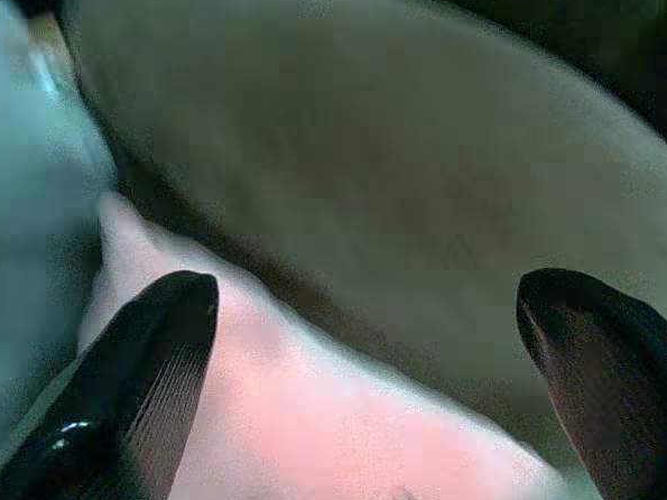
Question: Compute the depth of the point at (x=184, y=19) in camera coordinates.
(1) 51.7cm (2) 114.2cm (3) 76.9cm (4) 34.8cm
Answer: (4) 34.8cm

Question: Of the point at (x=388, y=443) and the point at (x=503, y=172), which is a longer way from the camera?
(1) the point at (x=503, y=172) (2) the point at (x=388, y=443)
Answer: (1) the point at (x=503, y=172)

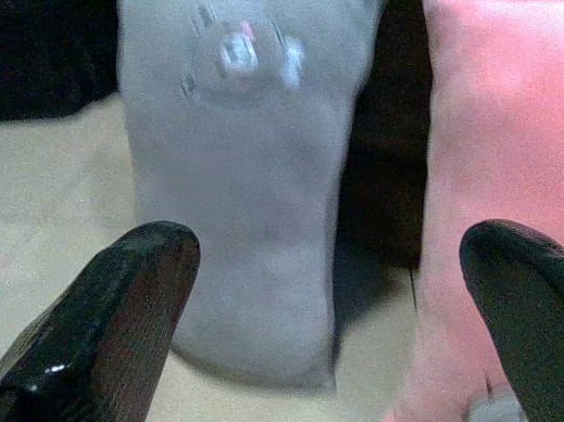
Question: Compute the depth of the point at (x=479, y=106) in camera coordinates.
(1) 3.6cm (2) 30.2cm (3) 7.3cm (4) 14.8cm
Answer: (2) 30.2cm

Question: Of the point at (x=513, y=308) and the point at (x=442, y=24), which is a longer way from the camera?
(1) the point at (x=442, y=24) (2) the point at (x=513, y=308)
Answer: (1) the point at (x=442, y=24)

